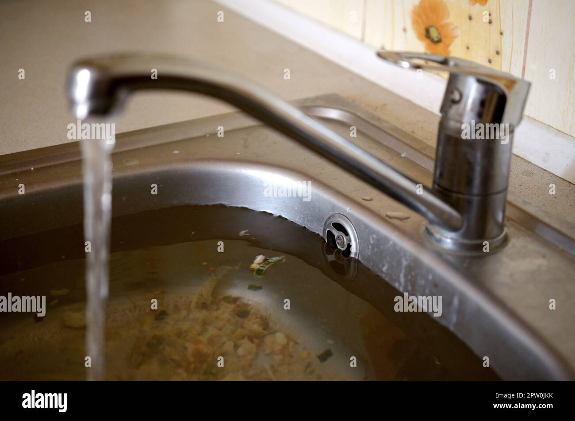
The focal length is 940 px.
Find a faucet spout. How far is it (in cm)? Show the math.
Position in the image: (254, 100)
Opposite edges: (82, 59), (461, 218)
Apparent size = sqrt((461 - 82)^2 + (218 - 59)^2) = 411 px
Real size ≈ 20.0 cm
Distance from the camera = focal length * real size / apparent size = 940 * 20.0 / 411 = 45.7 cm
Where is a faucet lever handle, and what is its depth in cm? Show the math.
Position in the image: (469, 84)
Opposite edges: (381, 50), (524, 106)
Apparent size = sqrt((524 - 381)^2 + (106 - 50)^2) = 154 px
Real size ≈ 8.8 cm
Distance from the camera = focal length * real size / apparent size = 940 * 8.8 / 154 = 53.7 cm
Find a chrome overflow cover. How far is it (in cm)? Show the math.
Position in the image: (341, 235)
Opposite edges: (329, 216), (356, 258)
Apparent size = sqrt((356 - 329)^2 + (258 - 216)^2) = 50 px
Real size ≈ 3.5 cm
Distance from the camera = focal length * real size / apparent size = 940 * 3.5 / 50 = 65.8 cm
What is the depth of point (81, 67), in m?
0.42
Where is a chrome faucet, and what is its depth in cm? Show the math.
Position in the image: (458, 158)
Opposite edges: (71, 68), (506, 168)
Apparent size = sqrt((506 - 71)^2 + (168 - 68)^2) = 446 px
Real size ≈ 25.4 cm
Distance from the camera = focal length * real size / apparent size = 940 * 25.4 / 446 = 53.5 cm
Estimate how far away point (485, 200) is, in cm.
56.6
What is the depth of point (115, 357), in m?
0.59
